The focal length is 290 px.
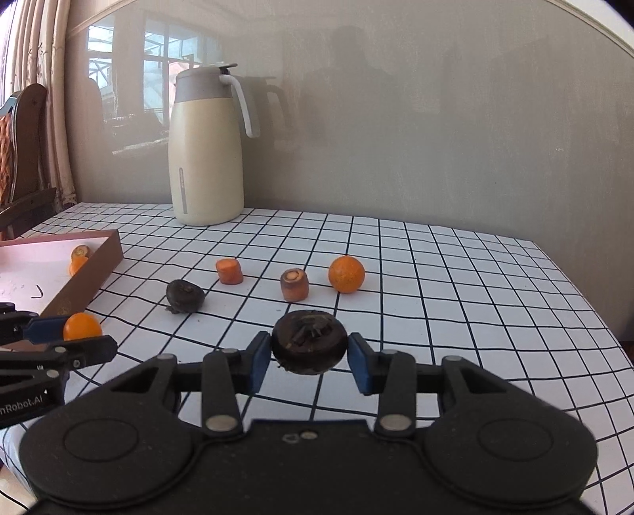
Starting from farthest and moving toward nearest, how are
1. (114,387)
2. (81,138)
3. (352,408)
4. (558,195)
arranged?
1. (81,138)
2. (558,195)
3. (352,408)
4. (114,387)

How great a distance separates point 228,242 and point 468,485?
0.425 meters

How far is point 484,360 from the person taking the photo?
228 millimetres

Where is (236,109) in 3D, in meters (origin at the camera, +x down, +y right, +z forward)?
(-0.281, -0.130, 0.457)

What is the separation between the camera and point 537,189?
44.6 cm

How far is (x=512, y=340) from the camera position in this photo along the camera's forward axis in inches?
9.73

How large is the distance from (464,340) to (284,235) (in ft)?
0.979

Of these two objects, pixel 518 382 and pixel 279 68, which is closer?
pixel 518 382

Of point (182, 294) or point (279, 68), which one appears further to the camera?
point (279, 68)

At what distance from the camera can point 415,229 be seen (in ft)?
1.602

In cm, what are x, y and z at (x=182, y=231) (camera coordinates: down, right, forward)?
(-6.4, -21.5, 46.5)

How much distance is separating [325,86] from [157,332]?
18.45 inches

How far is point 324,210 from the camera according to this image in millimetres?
565

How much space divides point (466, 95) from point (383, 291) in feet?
1.295

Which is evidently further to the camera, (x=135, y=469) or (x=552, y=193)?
(x=552, y=193)

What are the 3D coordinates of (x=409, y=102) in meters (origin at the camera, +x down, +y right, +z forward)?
(-0.291, 0.174, 0.438)

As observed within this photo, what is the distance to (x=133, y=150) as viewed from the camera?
583 millimetres

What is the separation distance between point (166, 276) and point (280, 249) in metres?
0.159

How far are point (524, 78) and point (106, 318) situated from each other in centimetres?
74.6

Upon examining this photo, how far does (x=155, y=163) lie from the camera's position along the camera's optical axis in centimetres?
58.7

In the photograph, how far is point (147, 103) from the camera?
0.523 metres

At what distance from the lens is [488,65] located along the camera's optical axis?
36.5cm

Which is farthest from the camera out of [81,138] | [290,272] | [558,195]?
[81,138]
